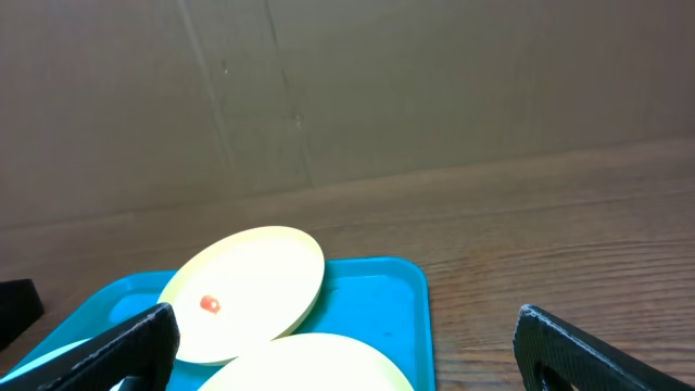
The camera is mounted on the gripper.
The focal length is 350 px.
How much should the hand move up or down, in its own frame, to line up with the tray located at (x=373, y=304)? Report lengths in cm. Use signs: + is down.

+17.5

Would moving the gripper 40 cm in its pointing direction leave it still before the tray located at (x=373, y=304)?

no

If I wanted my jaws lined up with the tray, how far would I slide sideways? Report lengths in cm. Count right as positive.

+2.7

